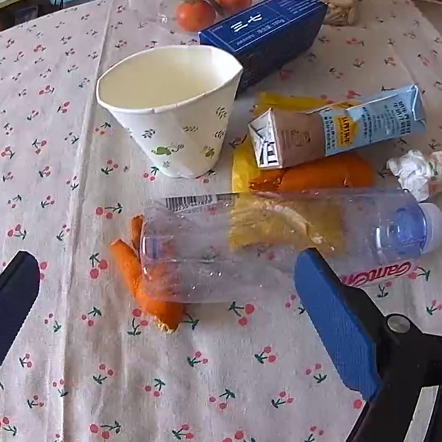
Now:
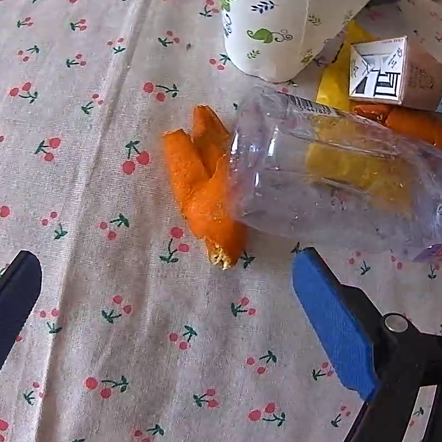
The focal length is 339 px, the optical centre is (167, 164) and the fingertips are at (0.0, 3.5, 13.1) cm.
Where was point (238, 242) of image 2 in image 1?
[172, 314]
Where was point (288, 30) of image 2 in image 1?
[176, 142]
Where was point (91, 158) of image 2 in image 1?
[68, 272]
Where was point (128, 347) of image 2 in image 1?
[115, 399]
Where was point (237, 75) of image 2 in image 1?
[166, 181]
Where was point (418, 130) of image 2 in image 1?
[321, 176]
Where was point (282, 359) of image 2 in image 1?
[240, 394]
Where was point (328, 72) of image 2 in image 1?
[237, 153]
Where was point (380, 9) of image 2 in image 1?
[291, 65]
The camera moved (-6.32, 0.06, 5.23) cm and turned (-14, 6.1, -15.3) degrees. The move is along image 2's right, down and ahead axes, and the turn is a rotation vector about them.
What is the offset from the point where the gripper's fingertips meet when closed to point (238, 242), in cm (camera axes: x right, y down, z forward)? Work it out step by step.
Same point in image 1: (172, 314)
Lens distortion: noticeable, but triangulation still works here
Corrected for the turn = (172, 314) rotated by (14, -6.1, 15.3) degrees = (110, 216)
Shift in x = 110 − 238 = -128 px
Pixels from centre = 110 − 167 = -57 px
Depth = (focal length × move right − pixels from centre × move ahead) / shift = (339 × (-6.32) − (-57) × 5.23) / (-128) = (-2142.48 − (-298.11)) / (-128) = -1844.37 / (-128) = 14.4 cm
Right of the camera ≈ 3.2 cm
Down from the camera ≈ 3.4 cm
From the fingertips = (right, down, depth) − fingertips = (3.2, 3.4, 14.4) − (0.0, 3.5, 13.1) = (3.2, -0.1, 1.3) cm
Would the fingertips close on that exact spot? maybe
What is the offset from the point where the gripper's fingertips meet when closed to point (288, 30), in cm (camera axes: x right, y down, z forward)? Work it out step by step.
Same point in image 1: (176, 142)
Lens distortion: too large to triangulate
Depth by eye ≈ 14.4 cm
Right of the camera ≈ 5.8 cm
Down from the camera ≈ -6.3 cm
From the fingertips = (right, down, depth) − fingertips = (5.8, -6.3, 14.4) − (0.0, 3.5, 13.1) = (5.8, -9.8, 1.3) cm
Would the fingertips close on that exact spot? no
